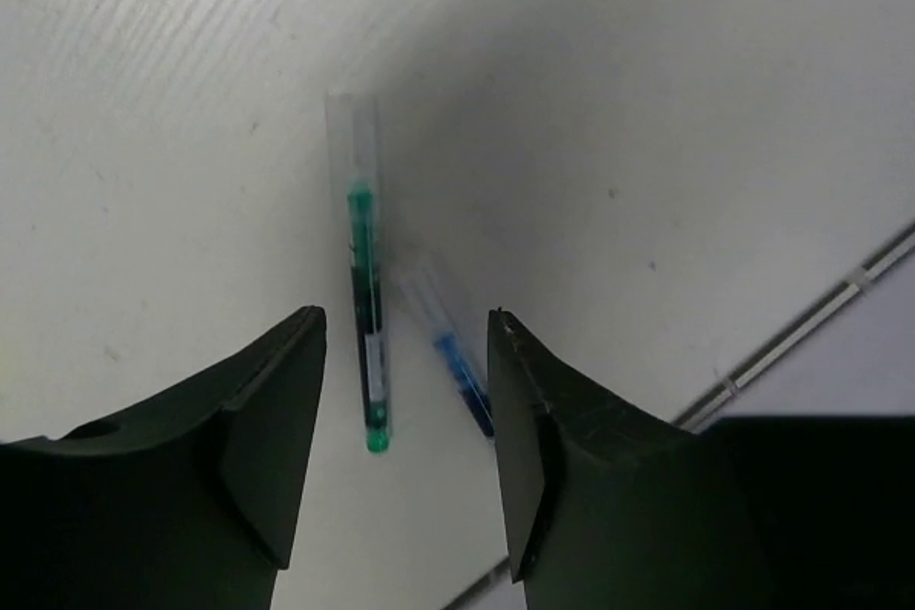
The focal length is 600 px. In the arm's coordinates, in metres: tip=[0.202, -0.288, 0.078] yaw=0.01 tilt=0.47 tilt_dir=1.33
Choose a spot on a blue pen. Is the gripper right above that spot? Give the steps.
Blue pen: at (414, 278)
Going straight down, the gripper lands at: (388, 229)
Gap right in the image ≈ 0.009 m
Gap up in the image ≈ -0.019 m
Image right, in the arm's axes = (cos(yaw), sin(yaw)) = (cos(0.01), sin(0.01)) = (1.000, 0.010)
Image up, in the arm's axes = (-sin(yaw), cos(yaw)) = (-0.010, 1.000)
Move = gap right · image right + gap up · image up = 0.009 · (1.000, 0.010) + (-0.019) · (-0.010, 1.000) = (0.009, -0.019) m
New position = tip + move = (0.202, -0.288) + (0.009, -0.019) = (0.211, -0.307) m
Length of the move = √(0.009² + (-0.019)²) = 0.021 m
Lined up (within 0.02 m)? 0.021 ≥ 0.02, so no
